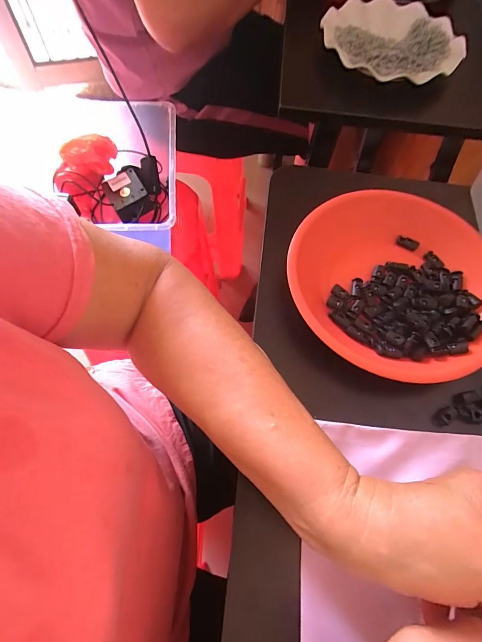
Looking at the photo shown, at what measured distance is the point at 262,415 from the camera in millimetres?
202

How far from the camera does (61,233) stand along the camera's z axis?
200 mm

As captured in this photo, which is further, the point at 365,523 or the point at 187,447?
the point at 187,447

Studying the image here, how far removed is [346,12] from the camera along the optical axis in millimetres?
499

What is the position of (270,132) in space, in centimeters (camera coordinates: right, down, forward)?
(6.9, -44.6, 83.2)

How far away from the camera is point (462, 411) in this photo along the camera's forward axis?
0.27 meters

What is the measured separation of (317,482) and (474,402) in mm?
185

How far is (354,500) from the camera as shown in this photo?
16.8cm

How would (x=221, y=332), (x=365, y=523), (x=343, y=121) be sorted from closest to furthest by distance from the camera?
(x=365, y=523) → (x=221, y=332) → (x=343, y=121)

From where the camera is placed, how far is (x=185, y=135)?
789 millimetres

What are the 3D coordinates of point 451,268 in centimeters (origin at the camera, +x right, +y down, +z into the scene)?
(20.5, -5.0, 33.0)

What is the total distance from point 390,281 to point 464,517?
8.42 inches

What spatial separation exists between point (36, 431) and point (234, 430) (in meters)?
0.11

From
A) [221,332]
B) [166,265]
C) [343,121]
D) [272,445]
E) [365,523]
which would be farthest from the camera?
[343,121]

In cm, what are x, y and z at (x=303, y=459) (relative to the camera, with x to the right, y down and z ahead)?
(3.5, 7.9, 18.2)

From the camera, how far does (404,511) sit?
0.16 metres

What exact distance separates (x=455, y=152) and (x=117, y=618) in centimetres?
73.7

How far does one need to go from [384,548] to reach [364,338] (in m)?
0.17

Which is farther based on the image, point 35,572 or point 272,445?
point 272,445

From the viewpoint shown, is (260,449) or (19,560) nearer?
(19,560)

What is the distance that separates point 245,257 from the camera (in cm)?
135.2

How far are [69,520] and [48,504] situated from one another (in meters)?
0.01

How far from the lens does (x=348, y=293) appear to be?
309 millimetres
